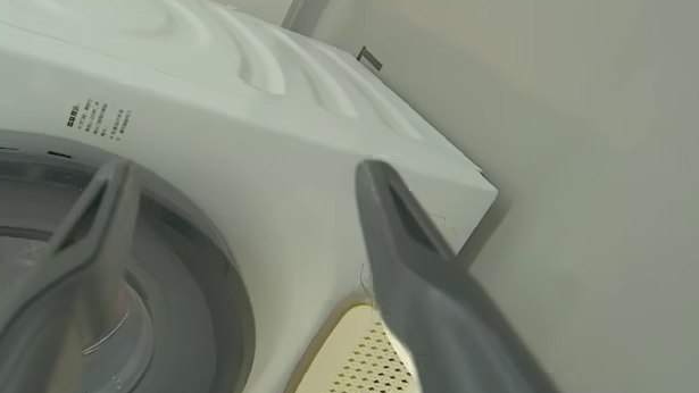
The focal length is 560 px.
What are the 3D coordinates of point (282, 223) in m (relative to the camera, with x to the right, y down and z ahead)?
(-0.060, 0.024, 0.507)

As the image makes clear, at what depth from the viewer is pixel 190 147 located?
44.1cm

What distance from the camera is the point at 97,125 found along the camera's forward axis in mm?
408

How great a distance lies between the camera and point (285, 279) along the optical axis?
1.787ft

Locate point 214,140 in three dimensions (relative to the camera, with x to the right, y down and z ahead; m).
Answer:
(-0.107, -0.044, 0.440)

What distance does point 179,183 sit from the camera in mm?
460

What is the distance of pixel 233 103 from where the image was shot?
438 millimetres

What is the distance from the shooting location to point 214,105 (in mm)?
426

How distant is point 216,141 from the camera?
0.441m

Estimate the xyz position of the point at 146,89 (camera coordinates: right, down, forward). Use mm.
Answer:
(-151, -80, 398)

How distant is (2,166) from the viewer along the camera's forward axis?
0.363m

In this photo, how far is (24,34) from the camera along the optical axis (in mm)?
375
